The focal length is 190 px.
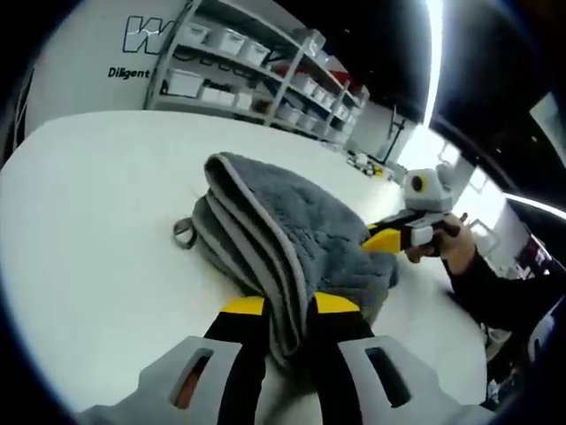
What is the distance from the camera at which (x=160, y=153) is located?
0.27 meters

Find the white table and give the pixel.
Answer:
[97, 221]

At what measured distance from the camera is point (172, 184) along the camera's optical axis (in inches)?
8.50

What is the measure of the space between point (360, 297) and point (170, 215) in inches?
7.77

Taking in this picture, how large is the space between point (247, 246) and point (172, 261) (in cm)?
7.6

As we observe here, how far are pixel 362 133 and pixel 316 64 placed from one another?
371.1 cm

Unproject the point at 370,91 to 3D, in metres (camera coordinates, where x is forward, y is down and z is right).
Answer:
(4.564, -3.760, 2.625)

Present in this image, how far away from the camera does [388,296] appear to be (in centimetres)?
20.7

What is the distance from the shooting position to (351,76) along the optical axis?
4.03 meters

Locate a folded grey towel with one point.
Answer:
(292, 230)

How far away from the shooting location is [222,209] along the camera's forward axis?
0.12 m

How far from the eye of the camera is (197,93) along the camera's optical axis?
1.81 meters

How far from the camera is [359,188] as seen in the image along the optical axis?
653 millimetres

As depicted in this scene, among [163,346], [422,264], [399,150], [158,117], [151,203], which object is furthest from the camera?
[399,150]

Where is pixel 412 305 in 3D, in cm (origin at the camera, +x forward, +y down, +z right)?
(20.3, 13.7, 18.5)

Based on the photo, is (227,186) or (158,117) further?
(158,117)

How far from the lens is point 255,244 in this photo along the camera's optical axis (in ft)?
0.37

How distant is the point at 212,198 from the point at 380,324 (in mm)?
208

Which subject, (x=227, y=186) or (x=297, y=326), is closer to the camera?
(x=297, y=326)
